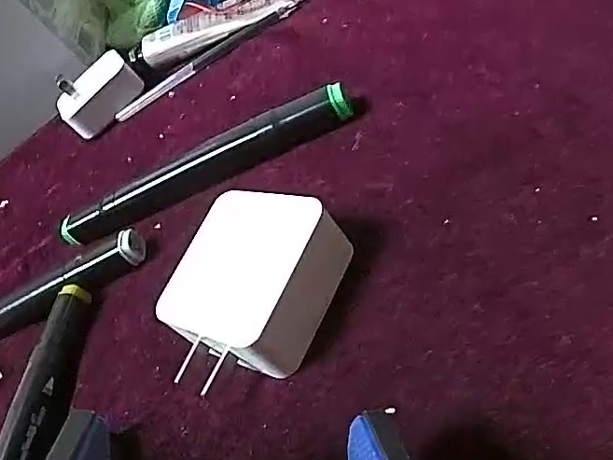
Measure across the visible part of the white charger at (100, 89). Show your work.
Real size ≈ 4.9 cm
Edge pixels: (63, 120), (129, 66)
Size in the image = sqrt((129 - 63)^2 + (120 - 66)^2) = 85 px
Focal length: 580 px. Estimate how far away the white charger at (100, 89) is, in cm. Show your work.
Distance from the camera = focal length * real size / size in the image = 580 * 4.9 / 85 = 33.4 cm
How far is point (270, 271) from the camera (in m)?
0.16
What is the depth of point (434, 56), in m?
0.20
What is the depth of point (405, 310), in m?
0.16
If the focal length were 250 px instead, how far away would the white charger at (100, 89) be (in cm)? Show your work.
Distance from the camera = focal length * real size / size in the image = 250 * 4.9 / 85 = 14.4 cm
